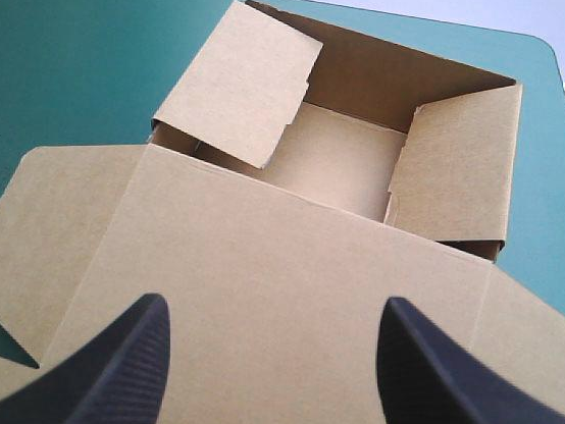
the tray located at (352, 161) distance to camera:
49.7cm
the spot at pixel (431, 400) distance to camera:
9.0cm
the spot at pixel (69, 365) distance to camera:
8.6cm
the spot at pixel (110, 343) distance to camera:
9.3cm
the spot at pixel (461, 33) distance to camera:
61.5cm
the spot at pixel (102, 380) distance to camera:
8.1cm
